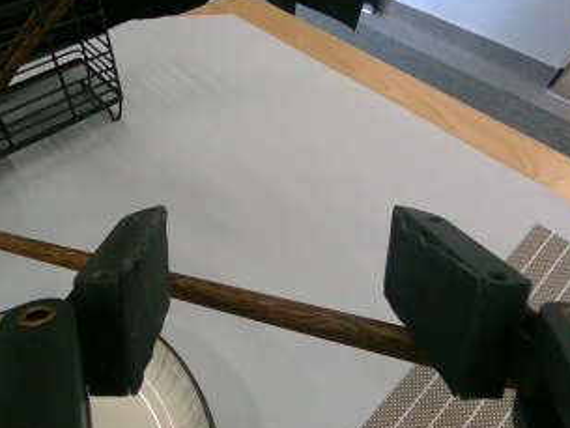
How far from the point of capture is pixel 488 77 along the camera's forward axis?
1620 mm

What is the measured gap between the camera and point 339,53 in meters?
0.496

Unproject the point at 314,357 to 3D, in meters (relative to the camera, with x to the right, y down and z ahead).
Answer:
(0.018, 0.088, 0.251)

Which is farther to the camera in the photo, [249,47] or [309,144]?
[249,47]

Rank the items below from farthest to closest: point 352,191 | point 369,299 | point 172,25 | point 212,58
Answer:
1. point 172,25
2. point 212,58
3. point 352,191
4. point 369,299

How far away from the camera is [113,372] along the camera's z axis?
2.74 inches

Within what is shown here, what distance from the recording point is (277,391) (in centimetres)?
23.8

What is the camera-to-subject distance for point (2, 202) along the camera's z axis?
11.87 inches

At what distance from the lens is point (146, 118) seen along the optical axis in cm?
37.5

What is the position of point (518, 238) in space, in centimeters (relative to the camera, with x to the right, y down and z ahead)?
(17.3, 1.8, 32.2)

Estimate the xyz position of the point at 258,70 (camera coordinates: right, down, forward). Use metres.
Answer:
(-0.029, -0.155, 0.435)

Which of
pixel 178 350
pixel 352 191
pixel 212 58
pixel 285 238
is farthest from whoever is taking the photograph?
pixel 212 58

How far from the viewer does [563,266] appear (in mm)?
310

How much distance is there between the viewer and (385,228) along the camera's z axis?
1.041 feet

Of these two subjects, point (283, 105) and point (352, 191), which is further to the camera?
point (283, 105)

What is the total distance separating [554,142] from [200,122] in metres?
1.405

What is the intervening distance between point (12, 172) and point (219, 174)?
177 mm

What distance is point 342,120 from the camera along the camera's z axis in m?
0.393

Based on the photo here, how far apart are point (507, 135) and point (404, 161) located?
0.449ft

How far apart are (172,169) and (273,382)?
0.624ft

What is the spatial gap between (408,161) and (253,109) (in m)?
0.152

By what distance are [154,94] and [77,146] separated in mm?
96

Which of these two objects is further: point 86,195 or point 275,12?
point 275,12
